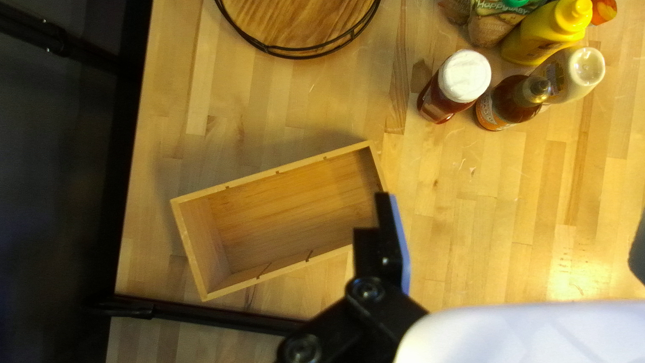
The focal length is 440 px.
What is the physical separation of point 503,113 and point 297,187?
28.5cm

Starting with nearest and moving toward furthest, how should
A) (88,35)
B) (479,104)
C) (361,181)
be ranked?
(479,104), (361,181), (88,35)

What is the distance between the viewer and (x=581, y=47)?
18.18 inches

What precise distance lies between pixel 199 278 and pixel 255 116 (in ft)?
0.786

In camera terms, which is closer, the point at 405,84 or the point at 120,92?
the point at 405,84

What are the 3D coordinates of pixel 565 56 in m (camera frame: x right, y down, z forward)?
(0.269, -0.138, 0.471)

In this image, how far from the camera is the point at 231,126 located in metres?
0.629

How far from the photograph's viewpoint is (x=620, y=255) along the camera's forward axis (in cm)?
59.1

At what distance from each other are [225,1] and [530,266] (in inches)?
22.10

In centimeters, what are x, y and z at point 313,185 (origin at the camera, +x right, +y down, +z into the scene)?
(-1.2, 0.5, 61.2)

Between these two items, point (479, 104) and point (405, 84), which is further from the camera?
point (405, 84)

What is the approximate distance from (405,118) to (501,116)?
13.8 centimetres

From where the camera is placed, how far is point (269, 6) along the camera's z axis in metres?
0.599

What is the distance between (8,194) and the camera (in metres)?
0.623

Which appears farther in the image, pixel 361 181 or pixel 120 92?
pixel 120 92

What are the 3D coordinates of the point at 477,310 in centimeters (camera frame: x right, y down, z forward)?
(2.9, 2.4, 8.0)

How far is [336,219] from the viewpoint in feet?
2.004

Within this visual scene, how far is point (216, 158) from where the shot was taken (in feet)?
2.070

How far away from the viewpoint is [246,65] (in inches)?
24.63

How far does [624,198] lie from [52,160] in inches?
33.38

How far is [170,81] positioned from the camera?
0.634 metres

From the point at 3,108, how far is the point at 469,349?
0.709m

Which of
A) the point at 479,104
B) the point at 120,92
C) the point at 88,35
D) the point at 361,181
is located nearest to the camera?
the point at 479,104
